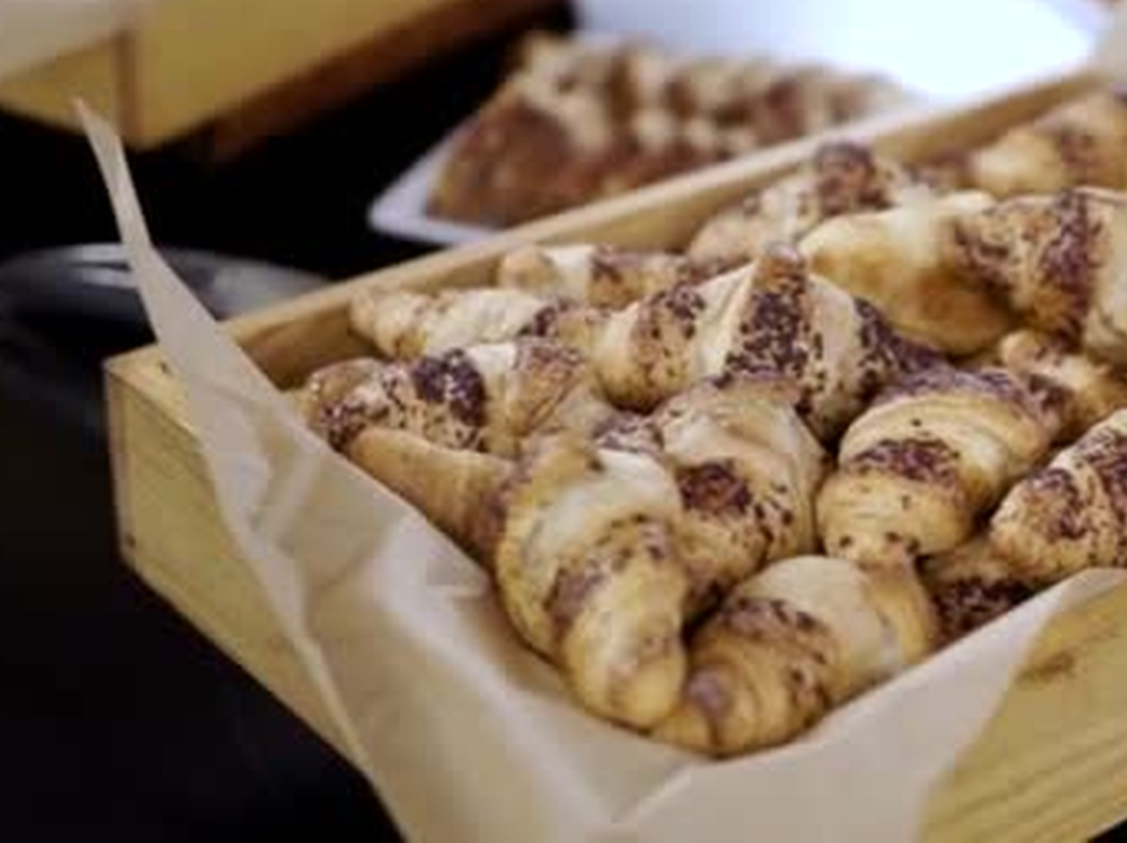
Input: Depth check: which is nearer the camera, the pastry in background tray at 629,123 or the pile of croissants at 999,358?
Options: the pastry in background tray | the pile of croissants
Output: the pile of croissants
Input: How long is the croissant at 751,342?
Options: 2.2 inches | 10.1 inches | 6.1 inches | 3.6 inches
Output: 3.6 inches
